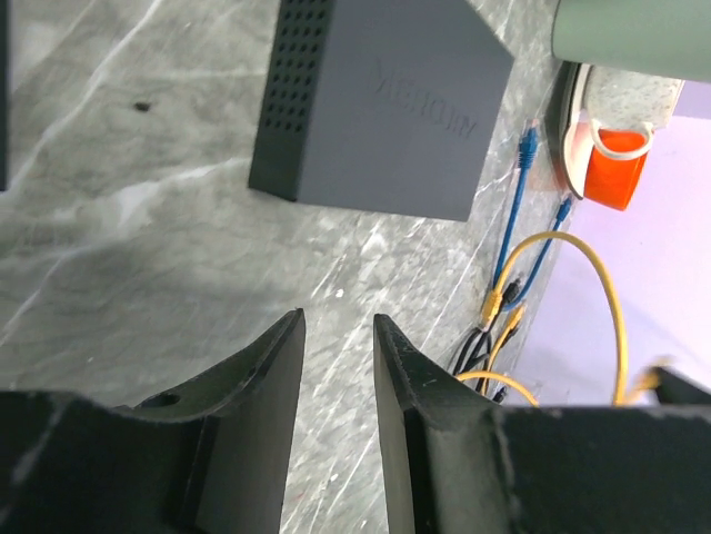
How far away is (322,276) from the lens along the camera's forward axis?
0.21m

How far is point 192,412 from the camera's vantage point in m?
0.07

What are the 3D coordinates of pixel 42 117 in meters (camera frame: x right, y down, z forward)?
(-0.074, -0.036, 0.102)

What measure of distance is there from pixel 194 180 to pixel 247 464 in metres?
0.10

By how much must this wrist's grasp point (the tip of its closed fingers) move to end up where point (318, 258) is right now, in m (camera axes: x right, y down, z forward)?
(-0.011, -0.023, 0.055)

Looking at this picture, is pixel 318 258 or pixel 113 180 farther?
pixel 318 258

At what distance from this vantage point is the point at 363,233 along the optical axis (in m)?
0.23

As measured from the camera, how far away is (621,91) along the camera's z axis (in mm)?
448

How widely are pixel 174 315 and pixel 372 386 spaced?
0.18 m

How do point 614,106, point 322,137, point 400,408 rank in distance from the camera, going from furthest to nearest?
point 614,106 > point 322,137 > point 400,408

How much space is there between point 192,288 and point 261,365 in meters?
0.07

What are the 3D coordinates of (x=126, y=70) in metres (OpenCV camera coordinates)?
(-0.060, -0.053, 0.114)

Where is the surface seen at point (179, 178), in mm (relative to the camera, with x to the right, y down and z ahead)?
(-55, -29, 136)

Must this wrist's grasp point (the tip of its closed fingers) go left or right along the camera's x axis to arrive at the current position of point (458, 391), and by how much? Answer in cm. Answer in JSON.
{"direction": "right", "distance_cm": 2.5}

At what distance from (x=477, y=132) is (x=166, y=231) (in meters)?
0.18

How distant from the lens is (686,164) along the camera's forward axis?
67.7cm

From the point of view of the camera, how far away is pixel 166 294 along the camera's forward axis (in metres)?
0.14

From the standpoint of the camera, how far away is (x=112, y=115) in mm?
115

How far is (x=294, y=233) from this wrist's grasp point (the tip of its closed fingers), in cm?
5.3

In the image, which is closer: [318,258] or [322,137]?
[322,137]

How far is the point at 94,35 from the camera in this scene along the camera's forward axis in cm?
10.6

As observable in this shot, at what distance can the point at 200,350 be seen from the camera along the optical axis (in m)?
0.16

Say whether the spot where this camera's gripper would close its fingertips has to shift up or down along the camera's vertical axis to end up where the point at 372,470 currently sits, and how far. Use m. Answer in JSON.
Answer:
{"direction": "down", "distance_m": 0.141}

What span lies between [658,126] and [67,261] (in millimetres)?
547

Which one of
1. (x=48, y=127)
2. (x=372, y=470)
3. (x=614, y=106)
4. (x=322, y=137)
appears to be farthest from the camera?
(x=614, y=106)

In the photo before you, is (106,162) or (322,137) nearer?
(106,162)

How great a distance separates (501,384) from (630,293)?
26.2cm
